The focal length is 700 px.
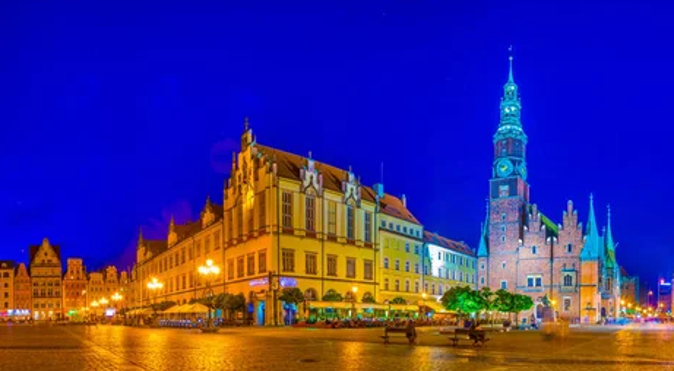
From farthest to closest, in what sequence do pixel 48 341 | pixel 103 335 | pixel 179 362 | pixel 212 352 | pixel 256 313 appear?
pixel 256 313, pixel 103 335, pixel 48 341, pixel 212 352, pixel 179 362

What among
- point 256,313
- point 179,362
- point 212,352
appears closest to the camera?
point 179,362

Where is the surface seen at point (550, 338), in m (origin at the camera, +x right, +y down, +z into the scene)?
(10.19, 7.31, 33.92)

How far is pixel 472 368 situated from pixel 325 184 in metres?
56.7

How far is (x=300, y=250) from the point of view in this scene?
228ft

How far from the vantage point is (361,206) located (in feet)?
258

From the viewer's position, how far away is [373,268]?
79.4 metres

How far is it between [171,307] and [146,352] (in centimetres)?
5195

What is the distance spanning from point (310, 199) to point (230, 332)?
2273cm

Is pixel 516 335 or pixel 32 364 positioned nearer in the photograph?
pixel 32 364

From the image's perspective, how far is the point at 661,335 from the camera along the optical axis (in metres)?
46.1

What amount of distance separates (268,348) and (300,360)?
684cm

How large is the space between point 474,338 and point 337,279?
1799 inches

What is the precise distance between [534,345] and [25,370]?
810 inches

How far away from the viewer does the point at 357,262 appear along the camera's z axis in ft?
252

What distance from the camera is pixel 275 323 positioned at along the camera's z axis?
65.6 metres

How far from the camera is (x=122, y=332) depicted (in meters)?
53.6

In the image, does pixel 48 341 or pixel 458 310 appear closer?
pixel 48 341

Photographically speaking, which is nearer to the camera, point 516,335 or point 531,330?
point 516,335

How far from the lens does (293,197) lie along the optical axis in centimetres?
6906

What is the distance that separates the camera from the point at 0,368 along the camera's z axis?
744 inches

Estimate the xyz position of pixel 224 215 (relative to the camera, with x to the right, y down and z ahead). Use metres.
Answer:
(-12.77, 3.42, 79.11)

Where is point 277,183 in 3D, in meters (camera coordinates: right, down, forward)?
(-5.78, -0.19, 67.24)
